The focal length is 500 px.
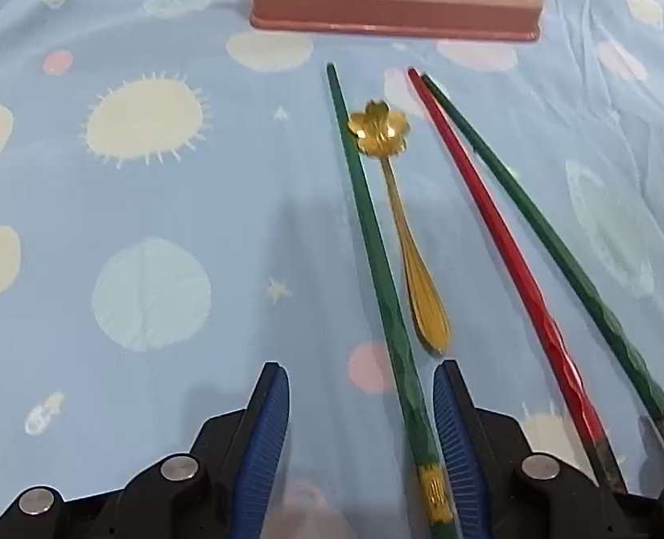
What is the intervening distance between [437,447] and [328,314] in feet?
0.20

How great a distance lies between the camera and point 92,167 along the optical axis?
209mm

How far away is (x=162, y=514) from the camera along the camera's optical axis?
2.70 inches

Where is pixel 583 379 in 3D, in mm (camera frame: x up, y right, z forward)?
(-42, 93, 164)

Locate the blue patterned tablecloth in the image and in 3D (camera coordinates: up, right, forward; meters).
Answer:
[37, 222], at (0.019, -0.131, 0.192)

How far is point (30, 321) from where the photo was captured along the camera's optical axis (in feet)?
0.55

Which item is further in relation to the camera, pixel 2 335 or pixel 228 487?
pixel 2 335

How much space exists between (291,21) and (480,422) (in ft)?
0.84

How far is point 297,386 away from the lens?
0.535 feet

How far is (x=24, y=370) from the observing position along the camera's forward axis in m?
0.16

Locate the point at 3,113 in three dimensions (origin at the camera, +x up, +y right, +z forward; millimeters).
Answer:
(85, -188, 226)

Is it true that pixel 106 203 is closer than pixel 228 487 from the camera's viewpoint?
No

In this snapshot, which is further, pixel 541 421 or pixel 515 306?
pixel 515 306

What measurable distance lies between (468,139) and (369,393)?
13.1cm

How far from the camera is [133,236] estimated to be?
0.19m

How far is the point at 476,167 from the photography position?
0.21 metres

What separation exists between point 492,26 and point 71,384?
29.1 centimetres

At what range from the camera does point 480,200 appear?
202mm
